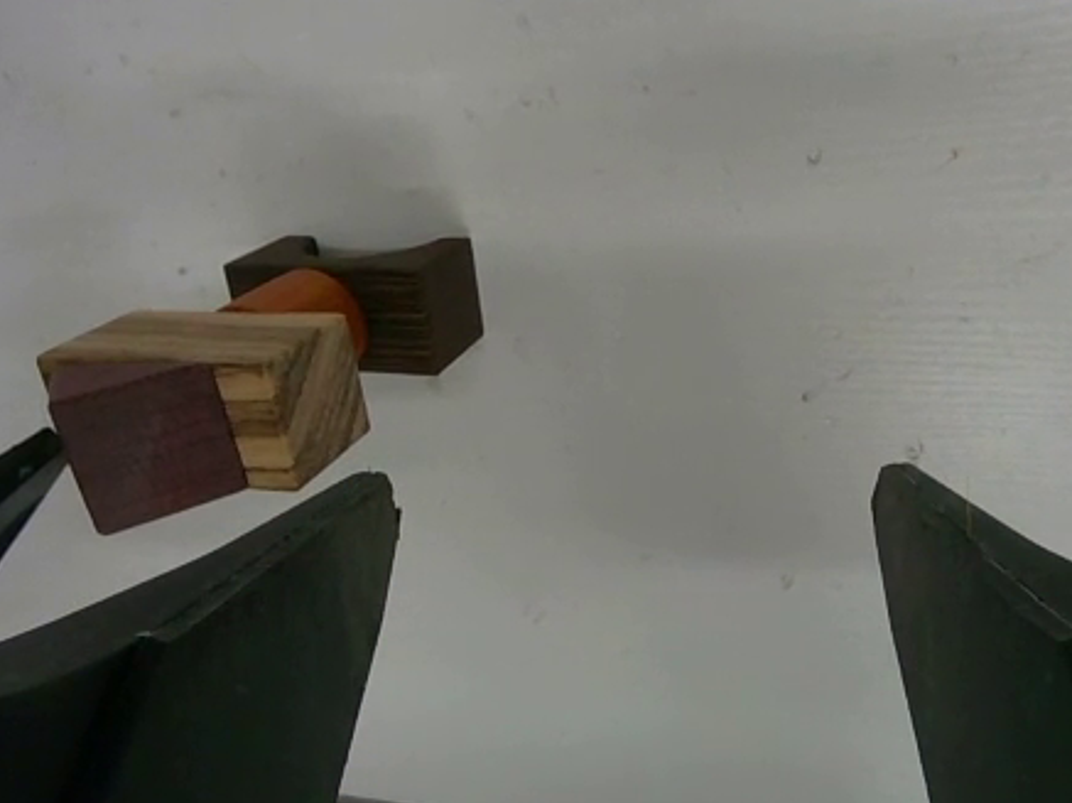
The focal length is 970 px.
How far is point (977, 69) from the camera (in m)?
0.215
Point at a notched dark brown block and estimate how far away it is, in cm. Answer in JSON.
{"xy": [413, 293], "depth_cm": 24.2}
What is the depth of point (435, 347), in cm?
24.8
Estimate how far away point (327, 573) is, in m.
0.120
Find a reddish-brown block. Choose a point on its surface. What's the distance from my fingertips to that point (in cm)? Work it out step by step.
Where the fingertips would meet: pixel (633, 488), depth ≈ 14.9 cm
Reddish-brown block: pixel (148, 430), depth ≈ 18.7 cm
Forward = object depth - fingertip depth = 18.7 - 14.9 = 3.8 cm
Right of the fingertips ≈ -9.5 cm
Down from the fingertips ≈ -0.6 cm
Straight-line distance = √(forward² + right² + down²) = √(3.8² + (-9.5)² + (-0.6)²) = 10.2 cm
